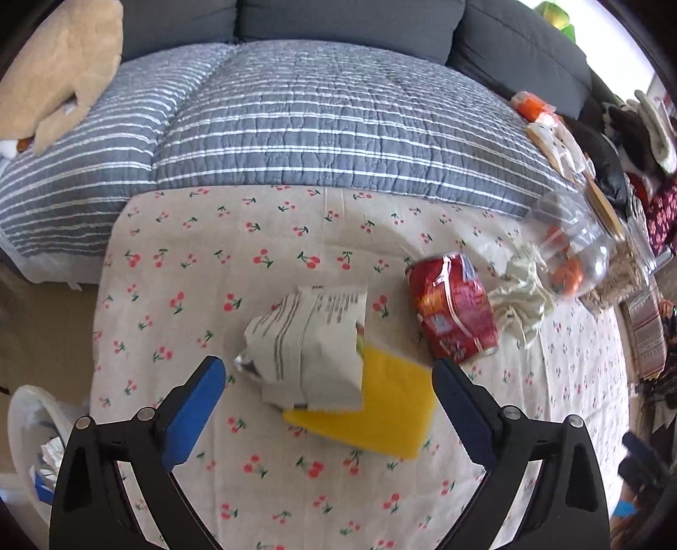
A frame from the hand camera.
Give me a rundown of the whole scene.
A gripper with two dark fingers is over a table covered in a cherry-print cloth. On the cloth are a crumpled pale wrapper, a flat yellow item, a dented red can and some clear containers on the right. Behind the table is a seat with dark cushions and a striped cover, with a tan plush-looking item at the left.
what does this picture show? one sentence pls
A gripper's view of a cloth-covered table with a few pieces of packaging and a crushed can on it, in front of a sofa or bed.
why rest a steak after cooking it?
So it keeps its juices when cut
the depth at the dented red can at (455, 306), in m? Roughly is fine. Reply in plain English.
That's 0.17 m.
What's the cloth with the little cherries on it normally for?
It covers a table to protect it and make it look nice.
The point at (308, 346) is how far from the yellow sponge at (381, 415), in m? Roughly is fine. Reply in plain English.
Roughly 0.06 m.
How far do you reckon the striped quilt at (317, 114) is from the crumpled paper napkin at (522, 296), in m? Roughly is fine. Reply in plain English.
Close to 0.26 m.
